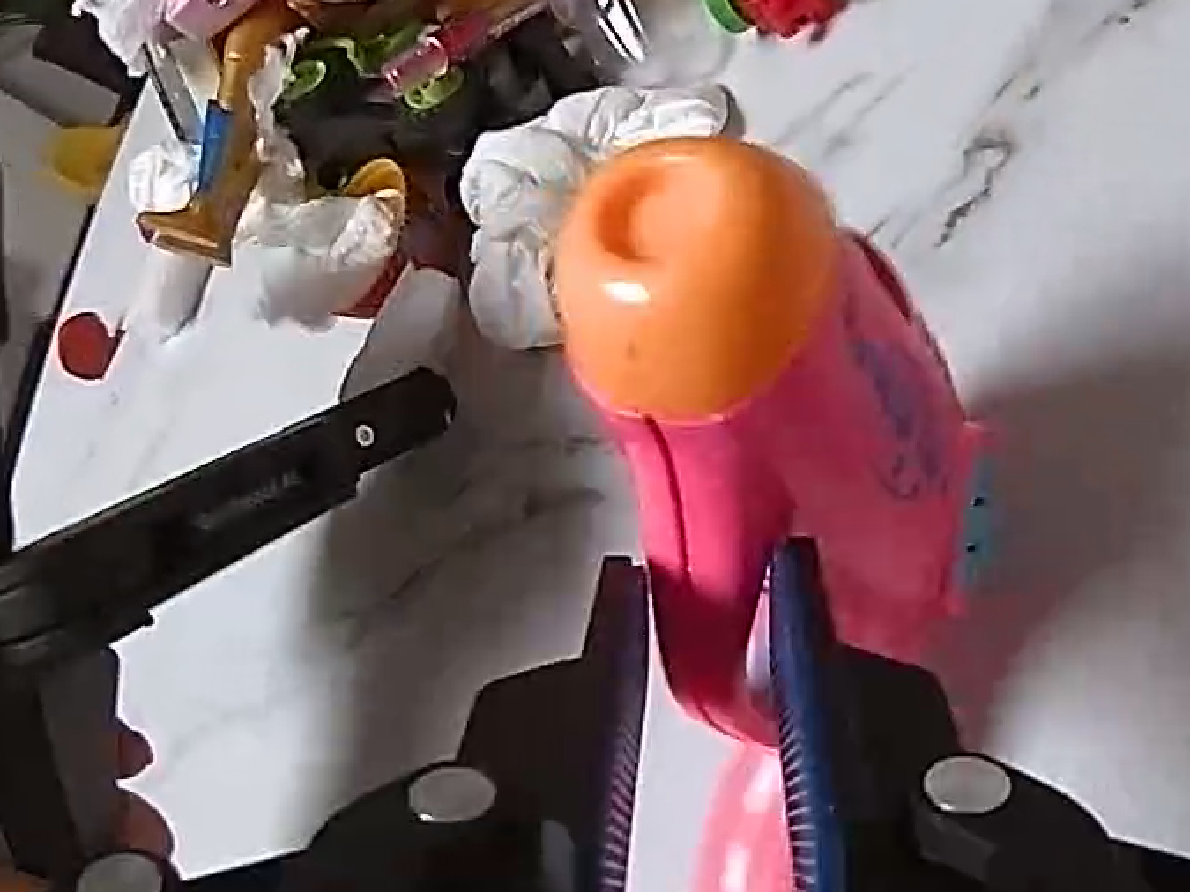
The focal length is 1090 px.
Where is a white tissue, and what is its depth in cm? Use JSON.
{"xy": [522, 177], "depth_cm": 27.6}
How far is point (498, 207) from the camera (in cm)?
27.7
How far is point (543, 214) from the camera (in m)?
0.276
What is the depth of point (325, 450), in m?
0.214
